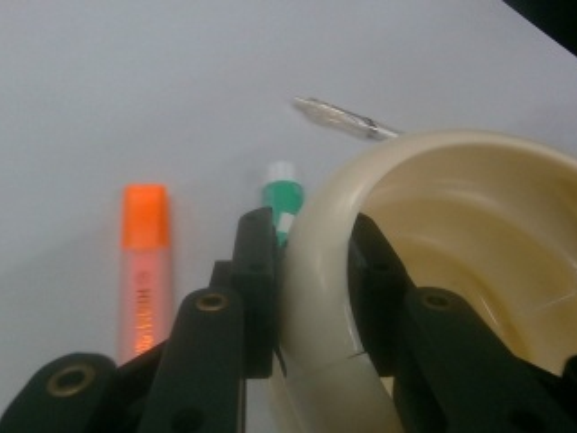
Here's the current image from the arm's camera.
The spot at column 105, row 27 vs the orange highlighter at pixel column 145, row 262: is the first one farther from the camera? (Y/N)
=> Y
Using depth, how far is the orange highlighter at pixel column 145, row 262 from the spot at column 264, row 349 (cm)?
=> 13.5 cm
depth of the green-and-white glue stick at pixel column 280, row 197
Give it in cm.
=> 22.1 cm
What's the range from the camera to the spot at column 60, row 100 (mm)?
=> 245 mm
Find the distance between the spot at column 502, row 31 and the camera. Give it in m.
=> 0.428 m
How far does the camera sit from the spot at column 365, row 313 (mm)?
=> 79 mm
